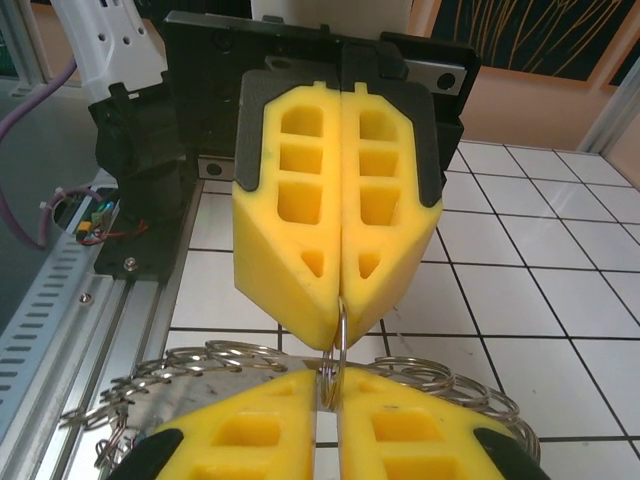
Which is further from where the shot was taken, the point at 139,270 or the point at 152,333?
the point at 139,270

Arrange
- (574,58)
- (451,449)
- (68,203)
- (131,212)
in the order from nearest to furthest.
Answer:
1. (451,449)
2. (131,212)
3. (68,203)
4. (574,58)

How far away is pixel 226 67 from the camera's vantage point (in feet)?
0.39

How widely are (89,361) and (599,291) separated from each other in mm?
542

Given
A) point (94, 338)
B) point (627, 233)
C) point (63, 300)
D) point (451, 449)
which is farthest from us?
point (627, 233)

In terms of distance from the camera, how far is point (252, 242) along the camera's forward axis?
3.58 inches

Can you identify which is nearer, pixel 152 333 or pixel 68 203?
pixel 152 333

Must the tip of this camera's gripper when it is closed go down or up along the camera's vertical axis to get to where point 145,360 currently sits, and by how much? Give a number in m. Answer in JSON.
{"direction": "down", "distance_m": 0.062}

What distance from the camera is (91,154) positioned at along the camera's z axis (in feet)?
1.69

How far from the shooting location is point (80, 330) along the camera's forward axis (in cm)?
33.5

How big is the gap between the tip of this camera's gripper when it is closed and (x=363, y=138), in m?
0.07

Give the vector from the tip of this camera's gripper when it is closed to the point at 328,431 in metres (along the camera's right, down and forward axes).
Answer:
(0.005, 0.111, 0.213)

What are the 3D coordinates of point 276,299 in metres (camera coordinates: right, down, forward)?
(-0.010, 0.013, 0.094)

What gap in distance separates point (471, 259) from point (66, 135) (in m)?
0.56

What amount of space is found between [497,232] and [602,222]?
0.19m

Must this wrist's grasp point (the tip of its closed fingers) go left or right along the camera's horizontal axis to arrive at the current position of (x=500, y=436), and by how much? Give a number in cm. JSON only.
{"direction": "right", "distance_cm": 2.6}

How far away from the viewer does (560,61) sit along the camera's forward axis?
67.4 centimetres

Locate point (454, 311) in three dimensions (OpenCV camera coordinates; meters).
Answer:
(0.141, 0.070, 0.411)

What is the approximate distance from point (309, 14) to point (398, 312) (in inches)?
12.55

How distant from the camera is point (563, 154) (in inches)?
28.32

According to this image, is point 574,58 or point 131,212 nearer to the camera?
point 131,212

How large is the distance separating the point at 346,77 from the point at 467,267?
1.306 ft

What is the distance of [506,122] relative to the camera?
0.74 meters

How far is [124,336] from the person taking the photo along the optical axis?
0.34 metres

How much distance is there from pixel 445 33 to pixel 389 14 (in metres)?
0.59

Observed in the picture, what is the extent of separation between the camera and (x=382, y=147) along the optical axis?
0.10 metres

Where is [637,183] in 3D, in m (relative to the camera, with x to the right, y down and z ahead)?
(0.562, -0.107, 0.692)
